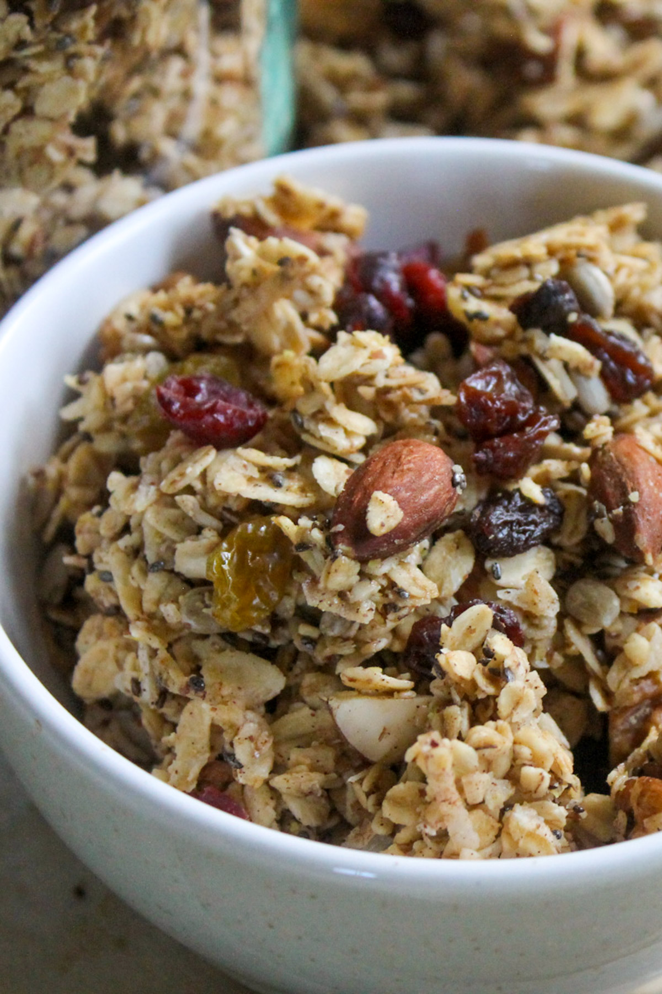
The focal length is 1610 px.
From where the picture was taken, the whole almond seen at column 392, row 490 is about 22.7cm away.
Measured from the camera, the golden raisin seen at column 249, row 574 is 23.0cm away.
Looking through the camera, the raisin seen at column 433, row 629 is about 23.0cm away.
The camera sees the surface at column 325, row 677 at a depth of 23.3cm.
